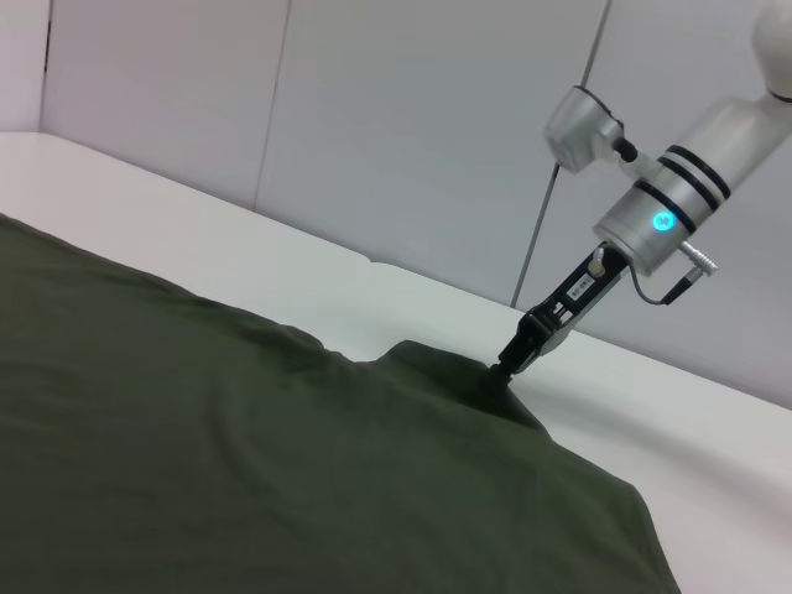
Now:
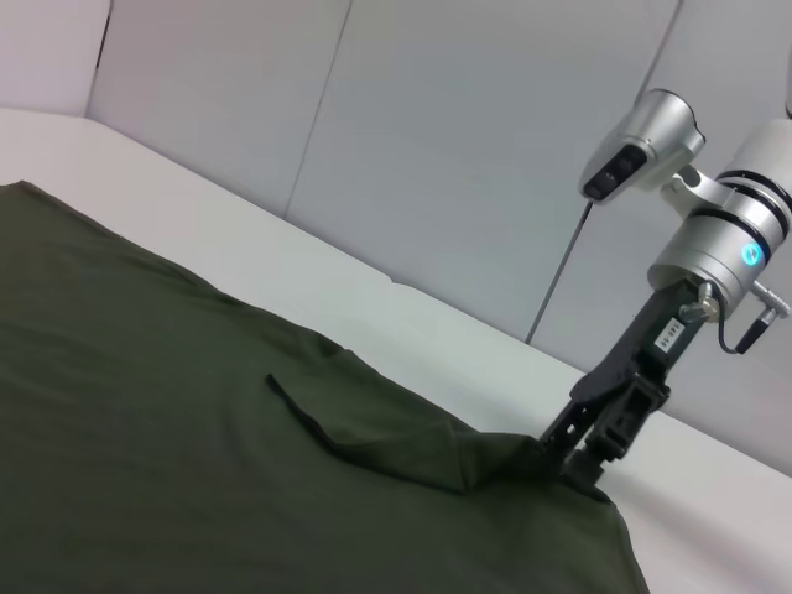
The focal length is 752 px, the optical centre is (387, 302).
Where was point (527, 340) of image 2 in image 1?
[512, 304]
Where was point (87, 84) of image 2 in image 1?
[37, 97]
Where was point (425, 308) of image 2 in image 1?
[405, 285]
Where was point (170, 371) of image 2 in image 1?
[151, 385]
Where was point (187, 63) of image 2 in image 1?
[135, 64]
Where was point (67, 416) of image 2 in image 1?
[50, 446]
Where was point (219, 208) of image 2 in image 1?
[187, 208]
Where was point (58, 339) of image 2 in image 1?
[34, 367]
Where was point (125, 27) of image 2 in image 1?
[68, 34]
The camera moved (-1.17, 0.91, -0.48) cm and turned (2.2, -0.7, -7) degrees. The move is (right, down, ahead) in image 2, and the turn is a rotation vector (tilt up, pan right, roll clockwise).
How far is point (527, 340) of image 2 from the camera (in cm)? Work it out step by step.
Match in image 1: (512, 304)
Lens distortion: small
Without the rotation = (512, 304) rotated by (-2.2, 0.7, 7) degrees = (519, 349)
Parallax in y = 349 − 340 = 9 px, too small to triangulate
Estimated depth ≈ 89.4 cm
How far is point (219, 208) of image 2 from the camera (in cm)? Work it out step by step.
Match in image 1: (187, 208)
Lens distortion: small
Without the rotation = (187, 208) rotated by (-2.2, 0.7, 7) degrees = (209, 214)
Parallax in x = 209 − 219 = -10 px
Pixels from centre = 209 − 387 = -178 px
Depth = (focal length × move right − pixels from centre × move ahead) ÷ parallax = (752 × (-1.17) − (-178) × (-0.48)) ÷ (-10) = (-879.84 − 85.44) ÷ (-10) = -965.28 ÷ (-10) = 96.5 cm
